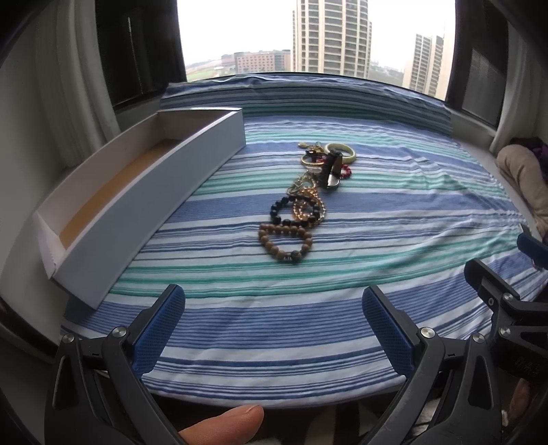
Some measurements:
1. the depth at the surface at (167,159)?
~29.9 cm.
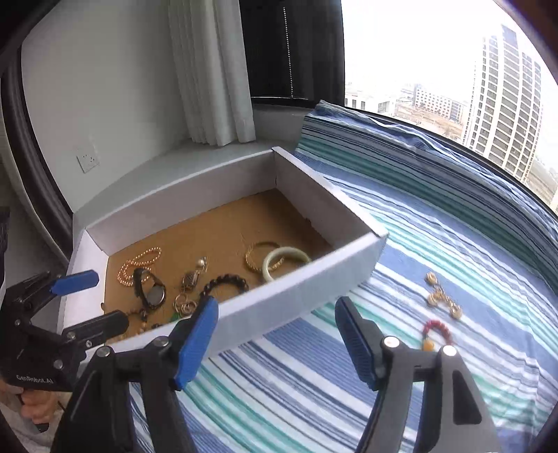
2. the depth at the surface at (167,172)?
~66.6 cm.
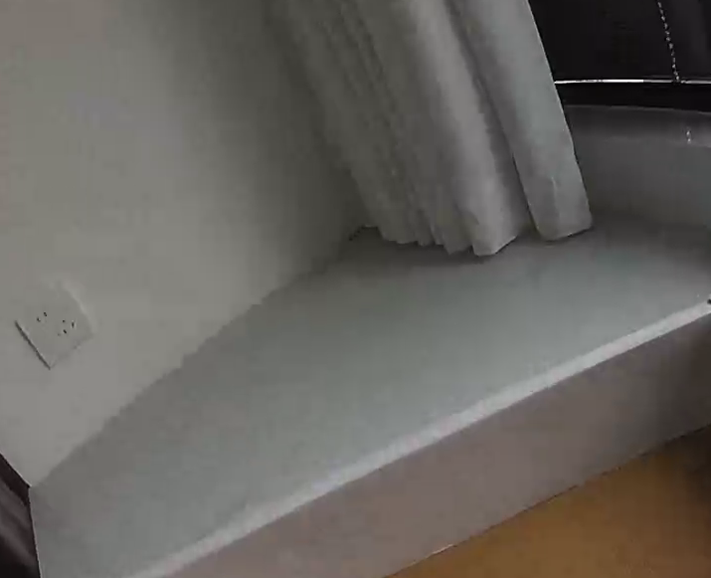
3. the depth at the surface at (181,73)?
~81.9 cm.
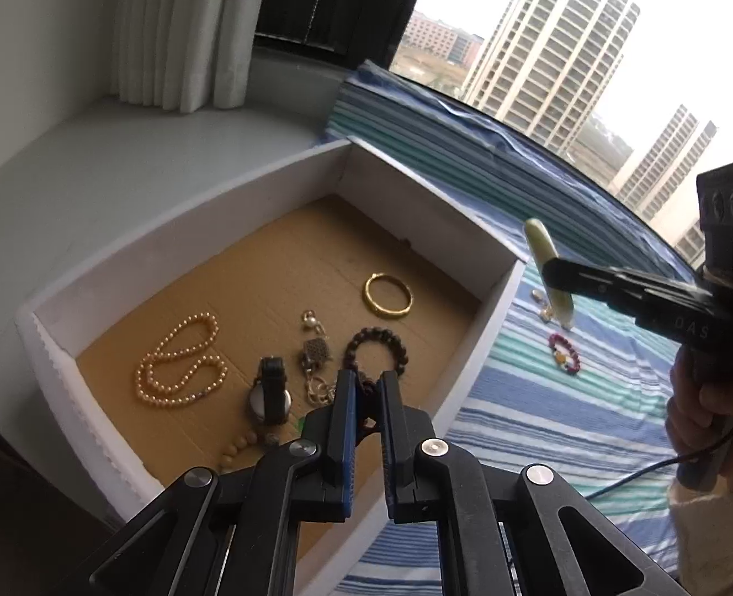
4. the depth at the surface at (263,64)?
~60.3 cm.
